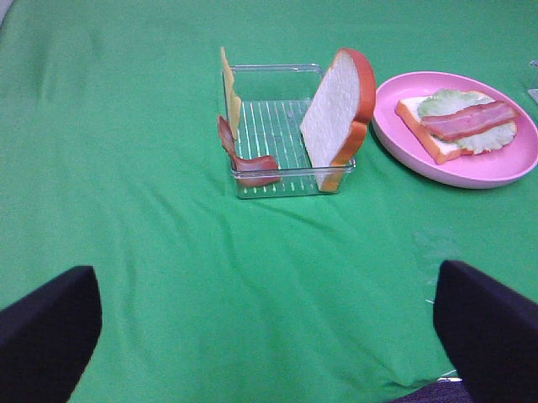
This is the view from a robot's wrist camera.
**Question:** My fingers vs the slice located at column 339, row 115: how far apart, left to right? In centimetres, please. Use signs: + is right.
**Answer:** +7.9

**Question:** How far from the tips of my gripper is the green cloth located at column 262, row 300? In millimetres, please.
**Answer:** 276

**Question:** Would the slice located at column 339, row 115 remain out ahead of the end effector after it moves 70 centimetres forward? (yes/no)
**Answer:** no

